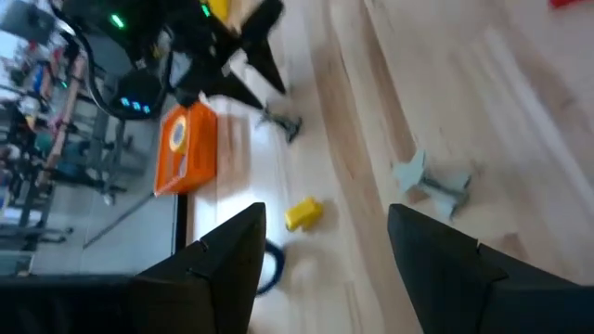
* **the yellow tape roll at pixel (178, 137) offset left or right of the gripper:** 21.2 centimetres left
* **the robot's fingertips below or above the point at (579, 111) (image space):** below
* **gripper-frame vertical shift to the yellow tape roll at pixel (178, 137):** 6.4 centimetres down
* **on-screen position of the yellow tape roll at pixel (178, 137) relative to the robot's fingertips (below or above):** above
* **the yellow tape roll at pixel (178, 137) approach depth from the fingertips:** 39.0 centimetres
